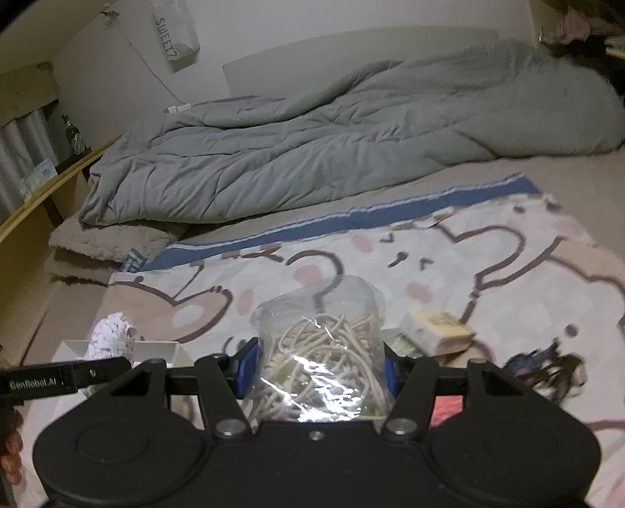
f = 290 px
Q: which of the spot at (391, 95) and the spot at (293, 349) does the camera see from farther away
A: The spot at (391, 95).
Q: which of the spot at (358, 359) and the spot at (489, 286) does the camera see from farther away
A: The spot at (489, 286).
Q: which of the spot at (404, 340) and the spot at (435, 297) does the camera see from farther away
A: The spot at (435, 297).
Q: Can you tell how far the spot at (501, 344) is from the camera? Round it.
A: Around 28 cm.
